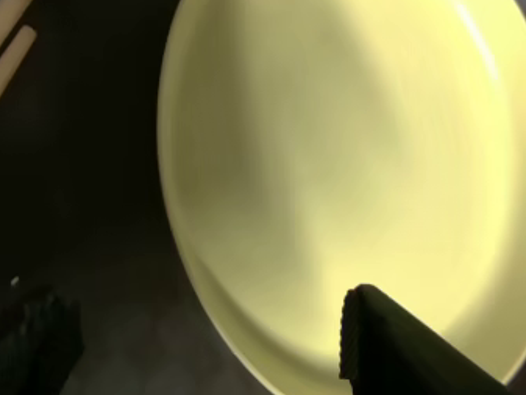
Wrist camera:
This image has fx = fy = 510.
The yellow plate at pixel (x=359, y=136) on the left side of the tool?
no
